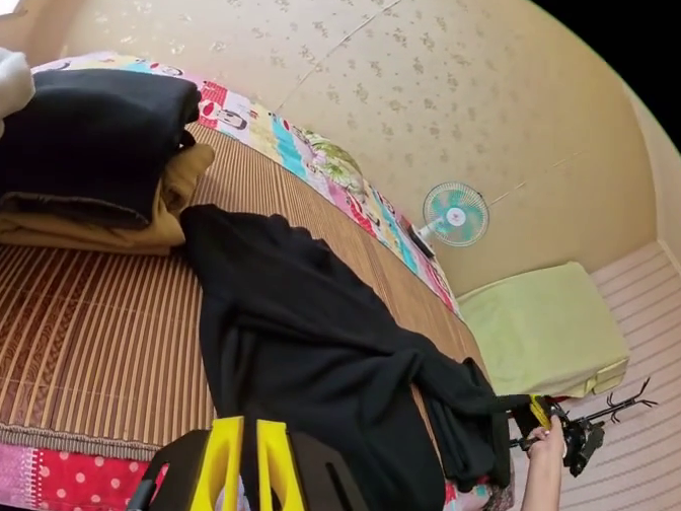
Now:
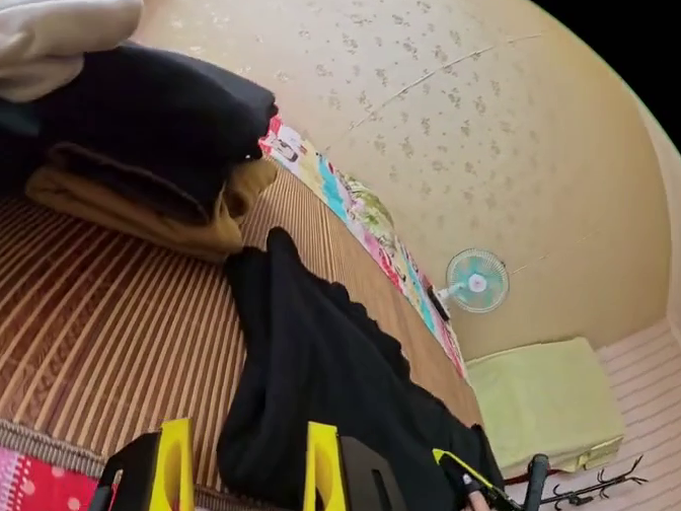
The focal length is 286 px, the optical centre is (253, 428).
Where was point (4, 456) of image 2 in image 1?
[23, 452]
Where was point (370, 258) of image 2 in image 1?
[336, 209]
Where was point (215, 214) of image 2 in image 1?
[154, 215]
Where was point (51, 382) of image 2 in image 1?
[46, 390]
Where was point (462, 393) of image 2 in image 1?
[454, 330]
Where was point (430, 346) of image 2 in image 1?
[412, 287]
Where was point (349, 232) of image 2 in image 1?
[309, 188]
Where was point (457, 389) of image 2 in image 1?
[447, 327]
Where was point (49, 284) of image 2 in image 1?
[29, 311]
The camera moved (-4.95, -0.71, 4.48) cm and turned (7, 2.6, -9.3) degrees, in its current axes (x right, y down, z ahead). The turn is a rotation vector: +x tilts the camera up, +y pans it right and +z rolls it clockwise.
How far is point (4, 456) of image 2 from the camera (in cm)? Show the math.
Match in image 1: (23, 452)
Lens distortion: too large to triangulate
Depth ≈ 14.5 cm
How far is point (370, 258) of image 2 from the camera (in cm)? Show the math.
Match in image 1: (336, 209)
Lens distortion: too large to triangulate
Depth ≈ 82.1 cm
